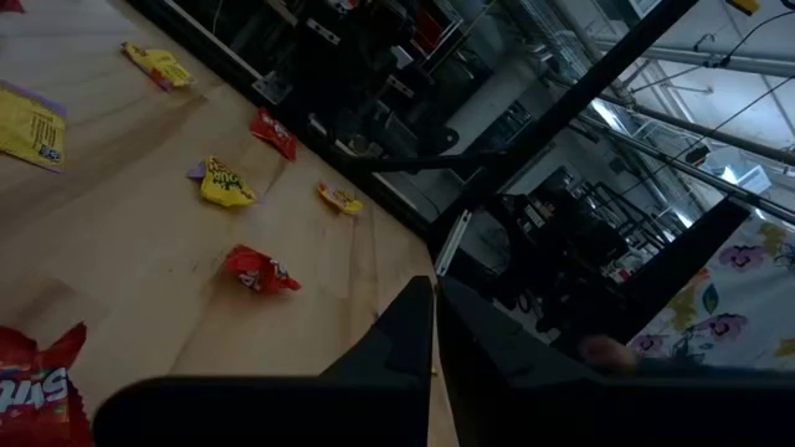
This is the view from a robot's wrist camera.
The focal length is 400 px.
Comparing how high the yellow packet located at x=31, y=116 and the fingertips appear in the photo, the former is higher.
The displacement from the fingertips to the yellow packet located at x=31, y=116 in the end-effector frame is 29 cm left, 3 cm up and 21 cm forward.
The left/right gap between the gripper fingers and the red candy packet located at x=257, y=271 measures 13 cm left.
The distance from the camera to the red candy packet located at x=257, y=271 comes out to 34 cm.
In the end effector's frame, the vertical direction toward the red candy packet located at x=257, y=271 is down.
